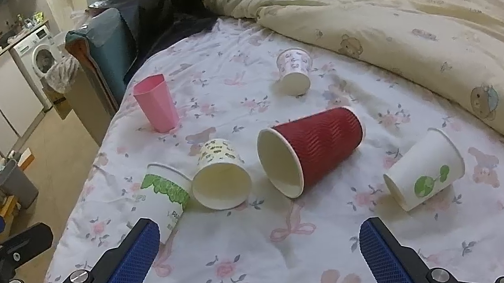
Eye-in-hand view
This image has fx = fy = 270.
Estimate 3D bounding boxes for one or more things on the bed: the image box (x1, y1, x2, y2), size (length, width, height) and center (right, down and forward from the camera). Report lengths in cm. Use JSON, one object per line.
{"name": "small white paper cup", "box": [384, 128, 465, 211], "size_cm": [8.6, 5.5, 7.1], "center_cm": [18.6, 4.2, 24.7]}
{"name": "red paper cup", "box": [257, 107, 364, 198], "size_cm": [13.4, 7.4, 8.1], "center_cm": [8.0, 1.0, 31.0]}
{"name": "small white paper cup", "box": [192, 139, 251, 210], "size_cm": [7.4, 6.0, 6.8], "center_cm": [-3.0, 4.1, 32.3]}

